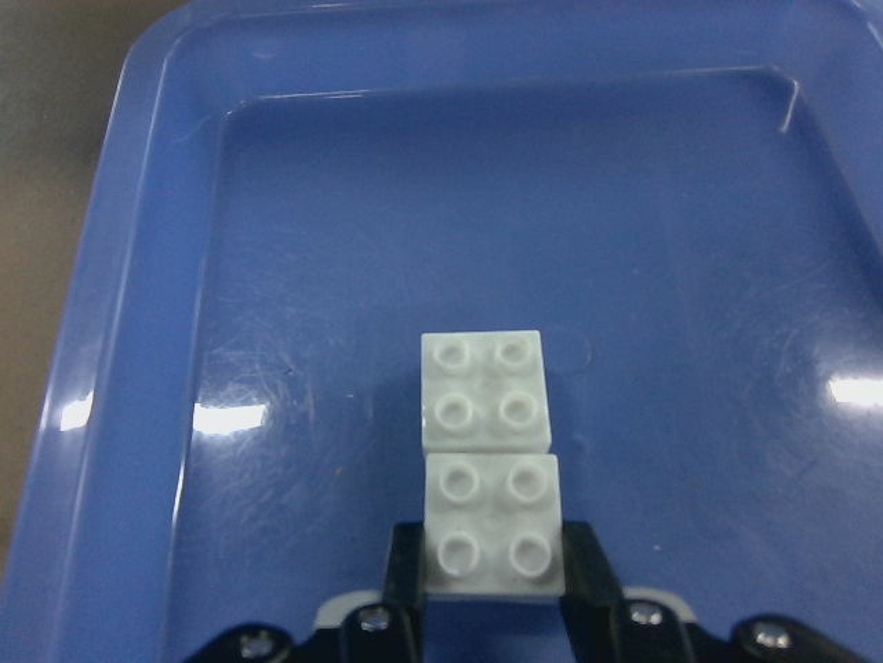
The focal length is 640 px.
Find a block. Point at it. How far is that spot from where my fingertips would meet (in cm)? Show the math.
Where the fingertips would meet: at (491, 562), depth ≈ 16.0 cm
Block: at (483, 380), depth ≈ 16.3 cm
Ahead = object depth - fingertip depth = 16.3 - 16.0 = 0.3 cm
Right of the fingertips ≈ -0.2 cm
Down from the fingertips ≈ -4.5 cm
Straight-line distance = √(ahead² + right² + down²) = √(0.3² + (-0.2)² + (-4.5)²) = 4.5 cm
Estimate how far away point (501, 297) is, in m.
0.200
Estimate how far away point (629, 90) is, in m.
0.243
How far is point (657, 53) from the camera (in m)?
0.242
